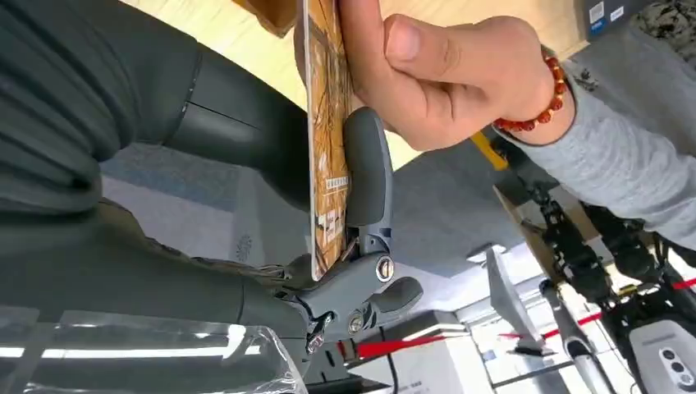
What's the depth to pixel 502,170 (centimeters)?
approximately 236.6 cm
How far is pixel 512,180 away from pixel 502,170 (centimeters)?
approximately 21.6 cm
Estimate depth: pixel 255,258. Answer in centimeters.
approximately 115.8 cm
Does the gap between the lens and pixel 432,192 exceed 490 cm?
no
